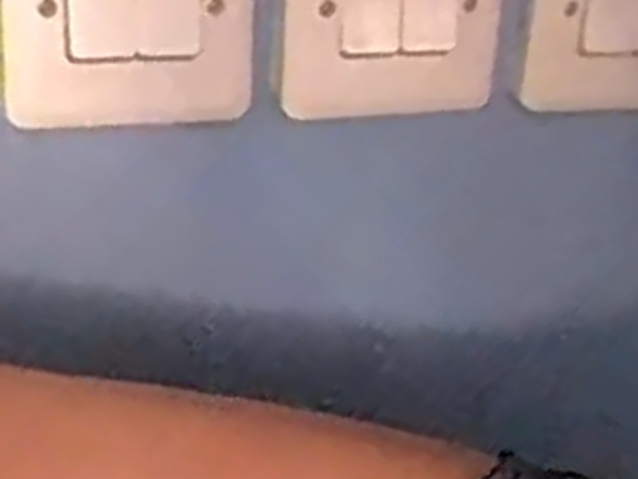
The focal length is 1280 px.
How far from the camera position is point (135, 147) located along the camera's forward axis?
43.4 centimetres

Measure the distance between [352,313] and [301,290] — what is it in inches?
1.03

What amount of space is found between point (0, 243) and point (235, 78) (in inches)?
3.82

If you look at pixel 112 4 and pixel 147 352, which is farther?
pixel 147 352

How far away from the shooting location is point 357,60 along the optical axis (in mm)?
436

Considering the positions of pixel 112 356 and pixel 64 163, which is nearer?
pixel 64 163

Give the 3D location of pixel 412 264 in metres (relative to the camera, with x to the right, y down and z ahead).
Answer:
(0.042, 0.011, 0.568)

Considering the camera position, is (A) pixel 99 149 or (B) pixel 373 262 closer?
(A) pixel 99 149

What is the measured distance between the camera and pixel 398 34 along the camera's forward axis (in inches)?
17.08

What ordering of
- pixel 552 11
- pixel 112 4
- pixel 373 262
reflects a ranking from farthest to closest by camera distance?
1. pixel 373 262
2. pixel 552 11
3. pixel 112 4

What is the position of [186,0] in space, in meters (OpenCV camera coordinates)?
(-0.042, -0.075, 0.410)

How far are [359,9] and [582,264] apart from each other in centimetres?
18.9

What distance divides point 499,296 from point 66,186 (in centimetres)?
22.5

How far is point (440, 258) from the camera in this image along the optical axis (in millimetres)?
564

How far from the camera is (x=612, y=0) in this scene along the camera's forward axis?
1.531 ft

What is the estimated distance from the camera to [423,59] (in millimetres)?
443

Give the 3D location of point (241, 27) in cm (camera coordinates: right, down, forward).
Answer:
(-2.5, -6.9, 42.3)

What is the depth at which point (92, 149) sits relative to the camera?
0.43 metres

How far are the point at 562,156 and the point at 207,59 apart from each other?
0.16 metres

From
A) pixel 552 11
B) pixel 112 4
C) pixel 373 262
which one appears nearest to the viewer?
pixel 112 4

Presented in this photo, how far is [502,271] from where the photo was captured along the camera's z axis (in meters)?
0.57

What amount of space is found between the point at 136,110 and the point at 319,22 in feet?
0.22

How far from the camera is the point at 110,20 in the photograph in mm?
405
